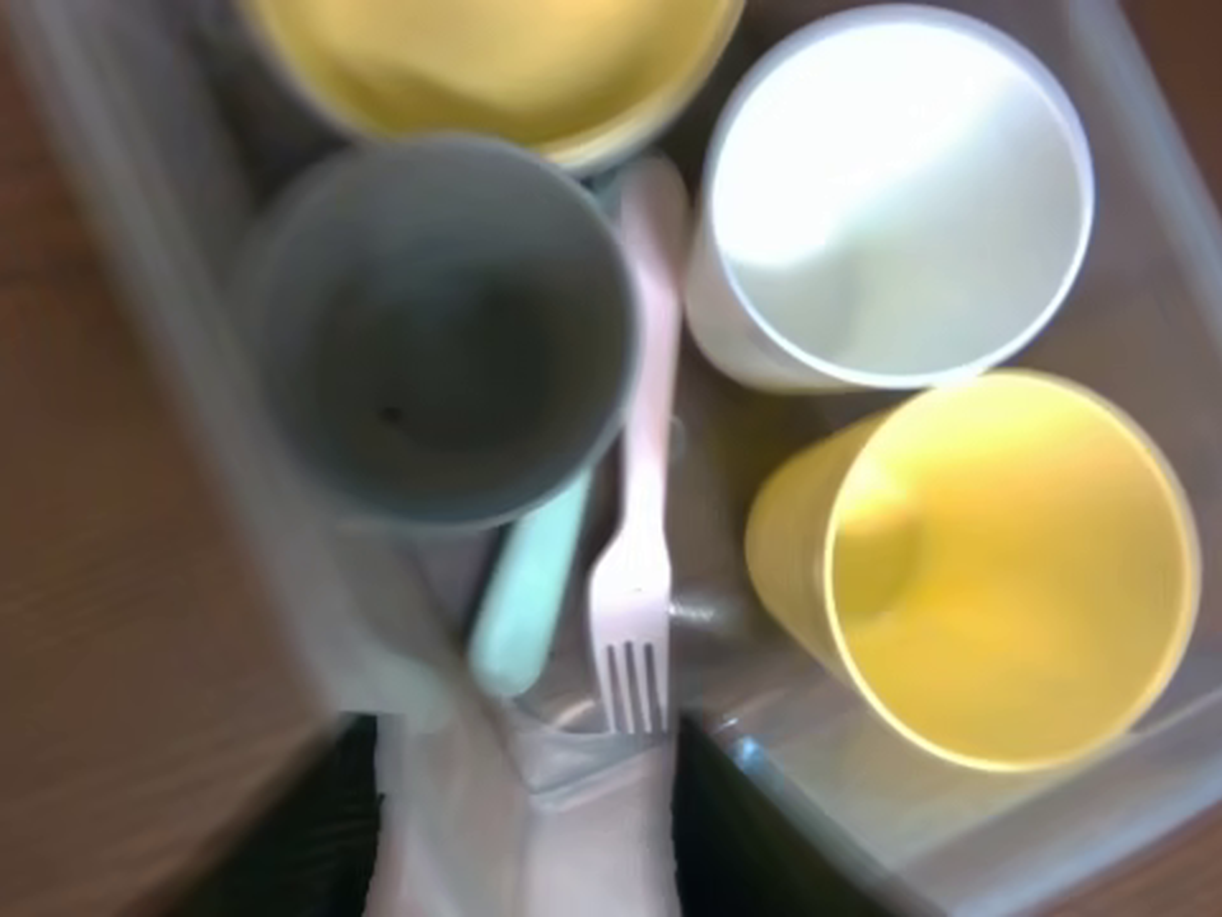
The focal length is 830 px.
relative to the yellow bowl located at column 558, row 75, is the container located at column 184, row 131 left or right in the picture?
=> left
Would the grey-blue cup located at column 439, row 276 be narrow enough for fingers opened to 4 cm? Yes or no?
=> no
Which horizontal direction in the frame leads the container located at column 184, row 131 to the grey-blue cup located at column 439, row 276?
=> right
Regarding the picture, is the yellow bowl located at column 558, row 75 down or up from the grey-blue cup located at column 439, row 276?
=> up
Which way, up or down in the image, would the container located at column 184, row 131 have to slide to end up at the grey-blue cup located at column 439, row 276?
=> down
